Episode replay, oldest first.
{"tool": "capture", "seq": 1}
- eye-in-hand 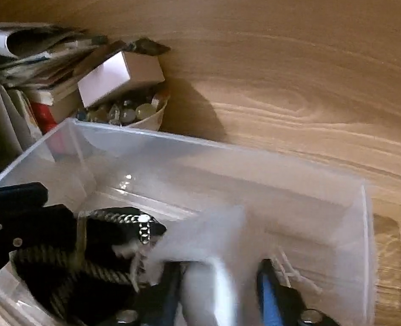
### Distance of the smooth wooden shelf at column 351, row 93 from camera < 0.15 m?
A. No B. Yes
A

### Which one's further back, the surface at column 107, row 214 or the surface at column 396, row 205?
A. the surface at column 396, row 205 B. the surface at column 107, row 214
A

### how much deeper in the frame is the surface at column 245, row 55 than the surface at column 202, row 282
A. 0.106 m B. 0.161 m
B

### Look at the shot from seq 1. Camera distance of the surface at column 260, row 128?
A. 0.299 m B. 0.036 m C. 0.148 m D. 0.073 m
A

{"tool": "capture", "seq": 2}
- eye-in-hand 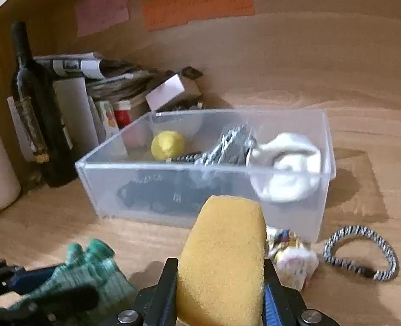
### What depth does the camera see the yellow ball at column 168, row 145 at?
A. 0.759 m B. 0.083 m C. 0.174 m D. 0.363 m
D

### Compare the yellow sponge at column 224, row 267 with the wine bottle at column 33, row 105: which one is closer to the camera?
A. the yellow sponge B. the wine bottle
A

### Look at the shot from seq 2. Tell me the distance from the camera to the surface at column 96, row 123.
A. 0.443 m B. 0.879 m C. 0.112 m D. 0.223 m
A

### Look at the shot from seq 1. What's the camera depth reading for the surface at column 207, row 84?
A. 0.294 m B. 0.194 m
A

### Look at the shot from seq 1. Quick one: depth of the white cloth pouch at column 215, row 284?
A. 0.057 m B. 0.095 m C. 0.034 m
B

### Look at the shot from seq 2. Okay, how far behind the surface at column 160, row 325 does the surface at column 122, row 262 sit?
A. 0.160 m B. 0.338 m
A

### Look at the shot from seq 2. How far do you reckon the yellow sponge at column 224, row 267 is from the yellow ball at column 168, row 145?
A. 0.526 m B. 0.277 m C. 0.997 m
B

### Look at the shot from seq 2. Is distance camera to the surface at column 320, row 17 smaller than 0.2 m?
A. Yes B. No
B

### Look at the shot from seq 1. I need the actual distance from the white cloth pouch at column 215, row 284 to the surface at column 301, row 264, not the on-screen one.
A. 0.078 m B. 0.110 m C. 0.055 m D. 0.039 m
B

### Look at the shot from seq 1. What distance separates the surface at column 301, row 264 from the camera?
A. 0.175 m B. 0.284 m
A

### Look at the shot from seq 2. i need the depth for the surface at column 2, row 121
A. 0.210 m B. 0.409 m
B

